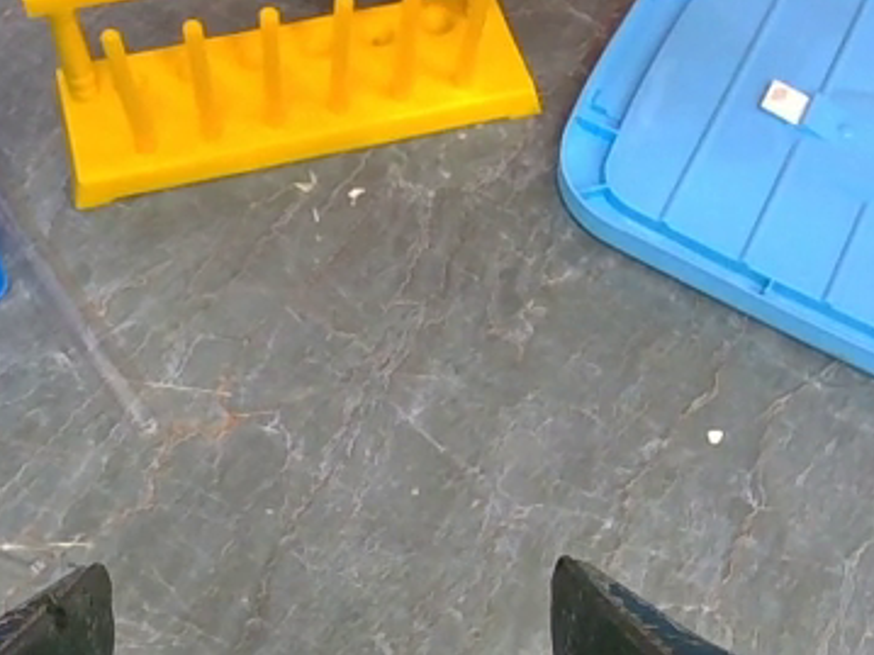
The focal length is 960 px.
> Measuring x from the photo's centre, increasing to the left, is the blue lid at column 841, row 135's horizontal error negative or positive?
negative
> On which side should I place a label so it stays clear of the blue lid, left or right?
left
